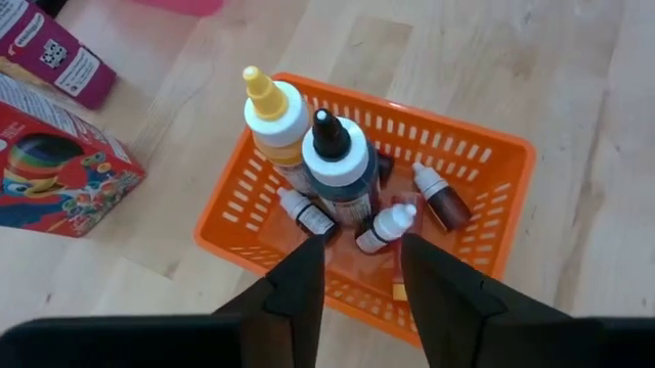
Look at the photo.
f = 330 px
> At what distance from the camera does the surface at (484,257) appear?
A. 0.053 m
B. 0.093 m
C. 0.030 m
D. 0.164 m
D
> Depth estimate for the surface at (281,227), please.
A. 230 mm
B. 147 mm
A
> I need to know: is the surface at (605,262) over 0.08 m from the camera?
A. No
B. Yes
B
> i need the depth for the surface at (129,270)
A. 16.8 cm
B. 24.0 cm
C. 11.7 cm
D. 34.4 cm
B
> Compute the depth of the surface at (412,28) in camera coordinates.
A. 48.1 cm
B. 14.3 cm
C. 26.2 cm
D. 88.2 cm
C
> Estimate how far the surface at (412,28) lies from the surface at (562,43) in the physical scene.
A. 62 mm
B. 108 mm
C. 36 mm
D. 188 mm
B
